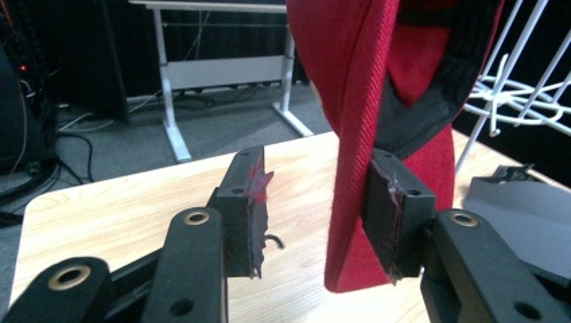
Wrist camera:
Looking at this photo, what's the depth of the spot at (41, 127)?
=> The camera is 1.31 m from the spot at (41, 127).
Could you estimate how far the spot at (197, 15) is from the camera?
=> Approximately 1.68 m.
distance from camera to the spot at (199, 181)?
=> It's about 0.44 m away.
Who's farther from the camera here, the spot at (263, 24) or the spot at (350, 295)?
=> The spot at (263, 24) is the more distant one.
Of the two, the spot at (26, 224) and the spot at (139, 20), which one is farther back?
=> The spot at (139, 20) is further away.
